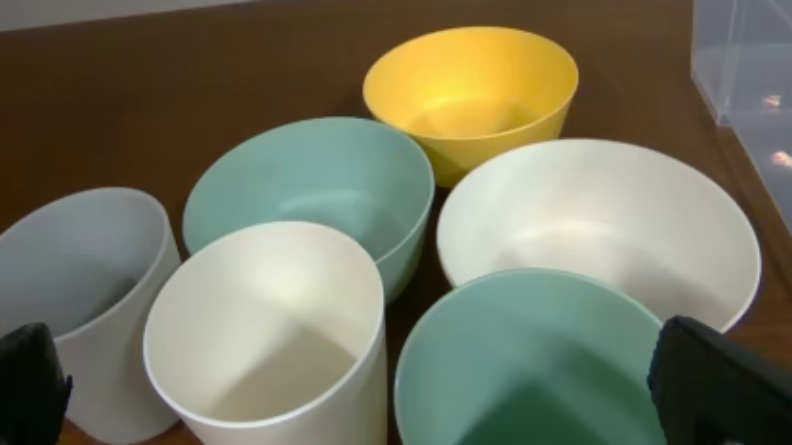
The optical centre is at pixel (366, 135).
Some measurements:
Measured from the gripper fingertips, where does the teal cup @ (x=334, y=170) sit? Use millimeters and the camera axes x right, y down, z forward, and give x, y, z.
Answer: [-16, -14, 250]
